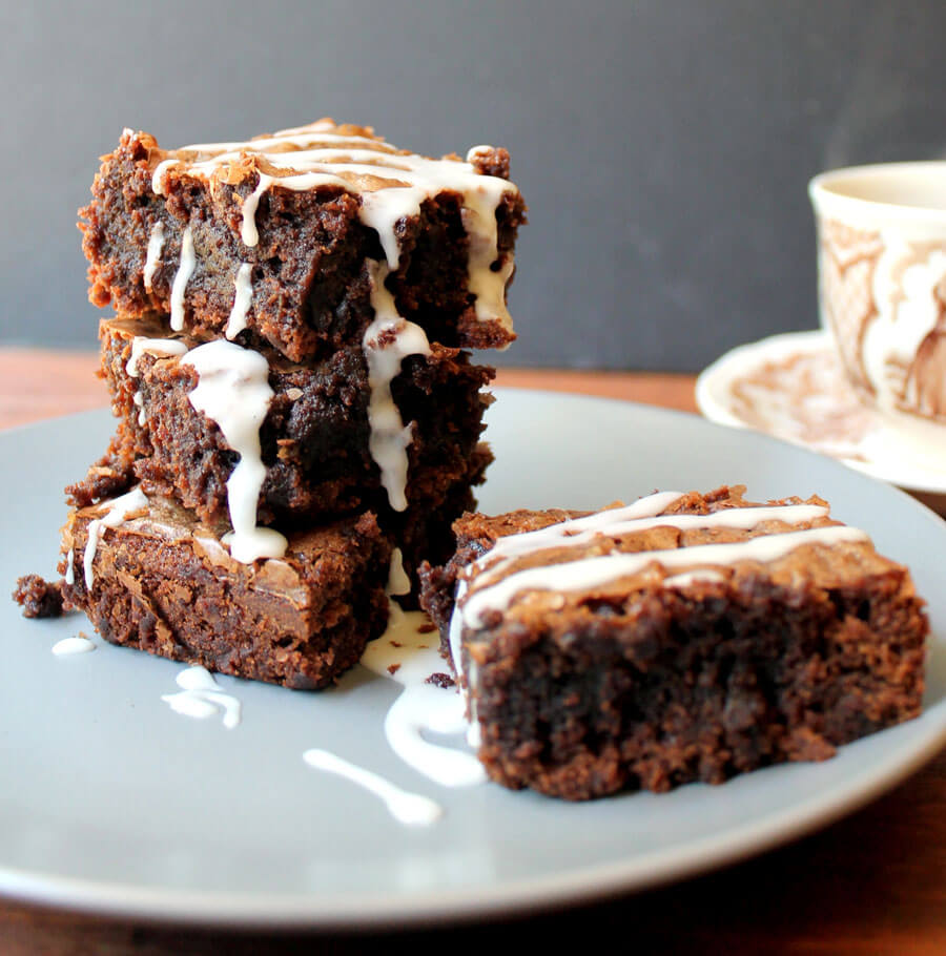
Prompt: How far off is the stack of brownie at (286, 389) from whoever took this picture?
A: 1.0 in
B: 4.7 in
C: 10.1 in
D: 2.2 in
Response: C: 10.1 in

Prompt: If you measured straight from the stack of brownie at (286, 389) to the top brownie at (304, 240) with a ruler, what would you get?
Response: 0.9 in

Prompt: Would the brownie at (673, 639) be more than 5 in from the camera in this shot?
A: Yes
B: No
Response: A: Yes

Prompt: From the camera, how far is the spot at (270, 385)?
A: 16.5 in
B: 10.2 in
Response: B: 10.2 in

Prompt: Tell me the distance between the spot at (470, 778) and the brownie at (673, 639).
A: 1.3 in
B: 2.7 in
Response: A: 1.3 in

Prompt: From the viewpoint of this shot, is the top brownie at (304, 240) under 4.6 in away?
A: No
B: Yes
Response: A: No

